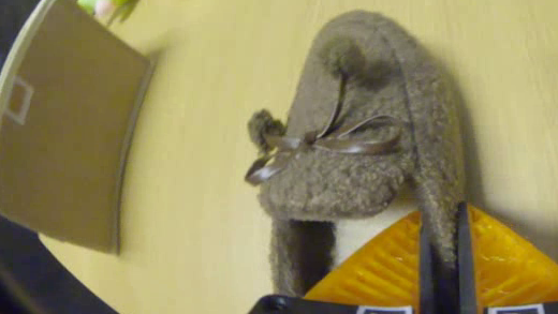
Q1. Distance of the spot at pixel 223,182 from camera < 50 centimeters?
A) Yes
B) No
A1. A

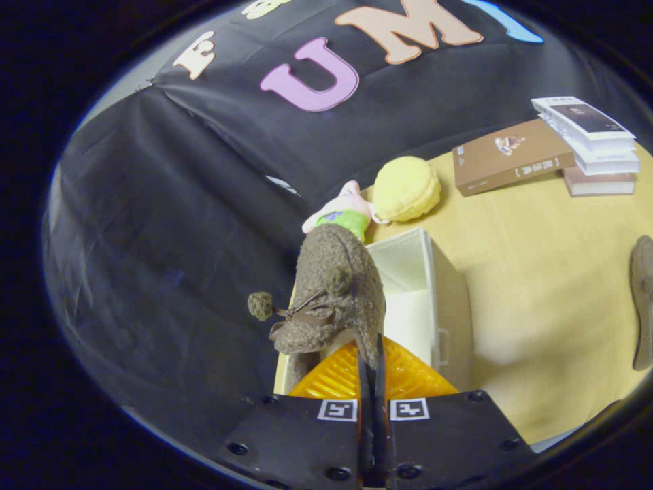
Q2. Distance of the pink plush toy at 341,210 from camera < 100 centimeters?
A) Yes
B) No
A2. A

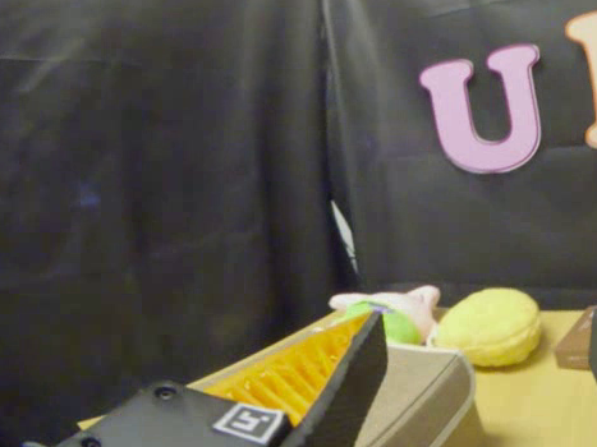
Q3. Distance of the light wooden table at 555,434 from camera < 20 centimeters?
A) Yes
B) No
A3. B

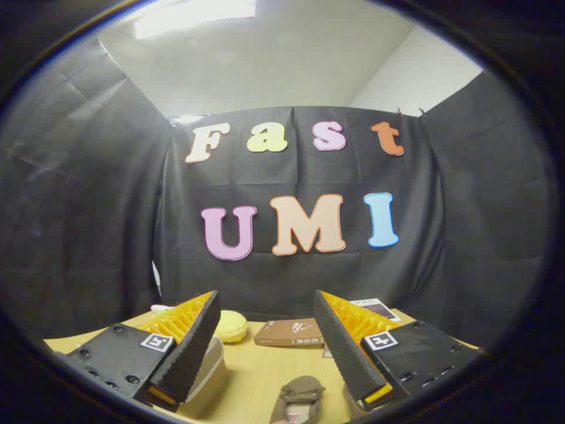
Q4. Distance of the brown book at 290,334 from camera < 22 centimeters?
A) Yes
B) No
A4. B

